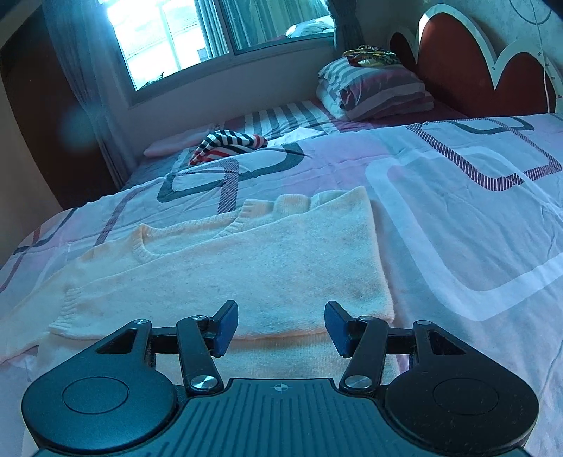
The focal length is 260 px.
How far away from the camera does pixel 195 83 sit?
1599 mm

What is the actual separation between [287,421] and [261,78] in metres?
2.03

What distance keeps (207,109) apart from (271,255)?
1882 mm

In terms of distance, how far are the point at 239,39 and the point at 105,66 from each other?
1.07 meters

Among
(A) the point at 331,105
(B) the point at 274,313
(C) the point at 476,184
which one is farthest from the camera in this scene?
(A) the point at 331,105

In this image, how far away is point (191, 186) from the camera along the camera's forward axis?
41.4cm

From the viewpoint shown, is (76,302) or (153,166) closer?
(76,302)

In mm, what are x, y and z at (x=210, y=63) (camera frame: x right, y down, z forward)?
(-521, -1308, 1542)

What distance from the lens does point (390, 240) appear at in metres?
0.23

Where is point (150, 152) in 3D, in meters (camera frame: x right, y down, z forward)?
(-0.897, -0.618, 1.557)

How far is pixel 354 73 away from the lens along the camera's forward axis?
3.780 ft

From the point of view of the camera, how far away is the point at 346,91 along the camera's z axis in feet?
3.90

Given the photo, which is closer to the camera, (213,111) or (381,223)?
(381,223)

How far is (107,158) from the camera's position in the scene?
1.68m

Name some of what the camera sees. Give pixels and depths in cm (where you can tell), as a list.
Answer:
- window (218, 31)
- patterned bedspread (457, 225): 22.4 cm
- cream knit sweater (253, 266): 24.2 cm
- red headboard (468, 66): 81.7 cm
- striped garment (229, 142): 87.9 cm

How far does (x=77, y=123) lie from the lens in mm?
1522

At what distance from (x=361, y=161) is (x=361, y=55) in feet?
4.39

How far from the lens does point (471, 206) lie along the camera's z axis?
23.9 centimetres
